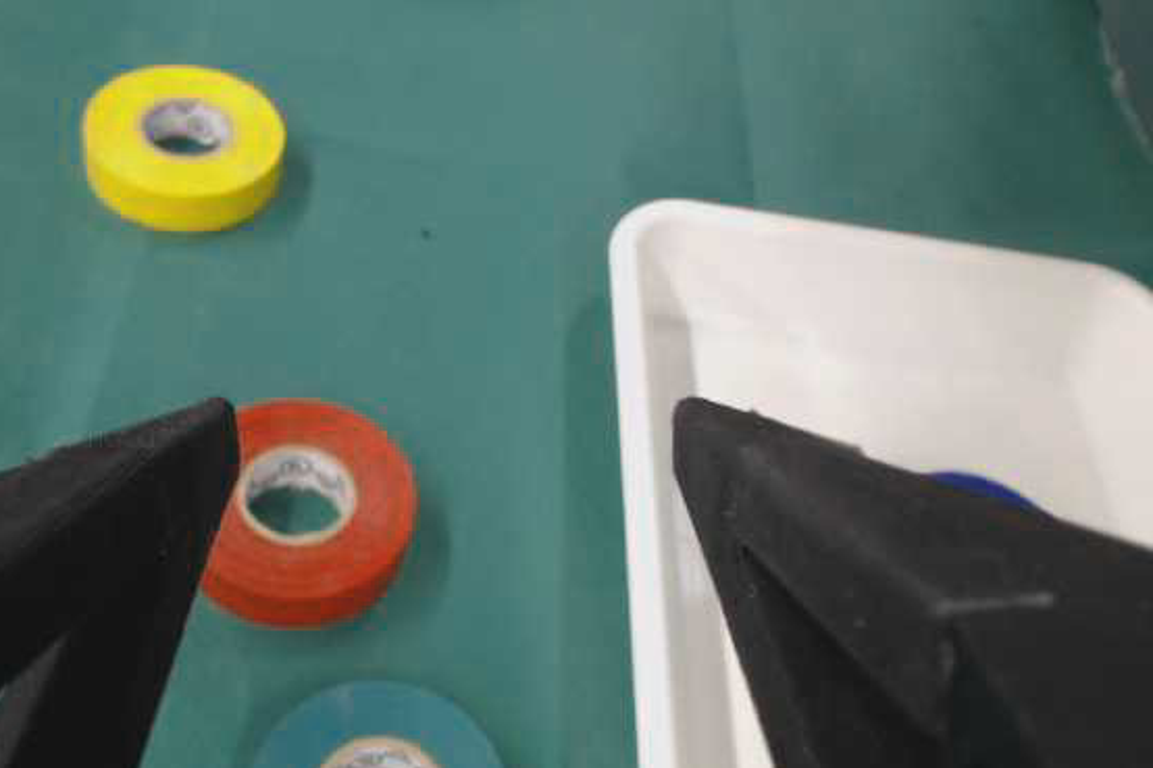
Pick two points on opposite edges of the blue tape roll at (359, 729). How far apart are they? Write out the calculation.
Physical span ≈ 6.3 cm
Edge pixels: (258, 753), (493, 750)
Span in pixels = √((493 - 258)² + (753 - 750)²) = 235 px
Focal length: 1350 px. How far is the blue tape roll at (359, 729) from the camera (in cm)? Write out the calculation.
Depth = focal length · physical span / span in pixels = 1350 · 6.3 / 235 = 36.2 cm
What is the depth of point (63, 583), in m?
0.106
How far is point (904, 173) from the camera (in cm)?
57.6
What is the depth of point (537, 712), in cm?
38.9
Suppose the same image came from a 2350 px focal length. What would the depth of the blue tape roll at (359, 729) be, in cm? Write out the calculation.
Depth = focal length · physical span / span in pixels = 2350 · 6.3 / 235 = 63.0 cm
